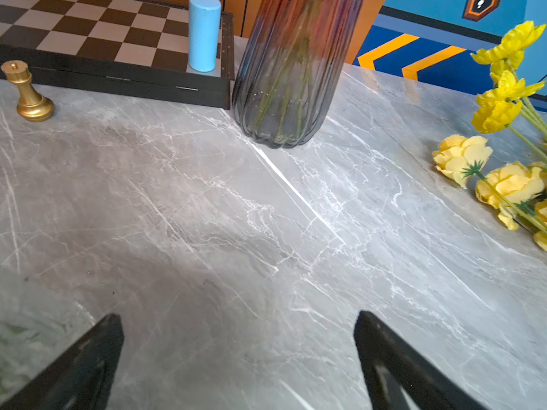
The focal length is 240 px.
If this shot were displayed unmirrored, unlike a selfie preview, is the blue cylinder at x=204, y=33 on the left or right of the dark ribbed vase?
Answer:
Left
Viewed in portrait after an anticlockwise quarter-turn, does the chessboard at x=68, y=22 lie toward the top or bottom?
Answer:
Bottom
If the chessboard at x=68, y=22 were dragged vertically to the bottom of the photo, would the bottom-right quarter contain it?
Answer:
No
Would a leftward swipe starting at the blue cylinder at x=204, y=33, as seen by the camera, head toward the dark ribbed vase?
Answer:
No
